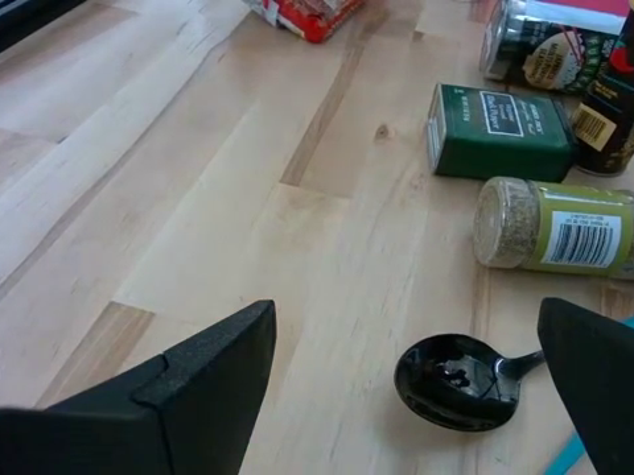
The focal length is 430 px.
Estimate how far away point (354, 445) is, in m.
0.17
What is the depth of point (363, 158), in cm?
26.8
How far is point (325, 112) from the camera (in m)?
0.29
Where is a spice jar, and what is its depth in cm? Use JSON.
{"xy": [577, 227], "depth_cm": 19.5}
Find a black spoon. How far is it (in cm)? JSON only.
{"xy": [462, 383], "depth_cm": 16.0}
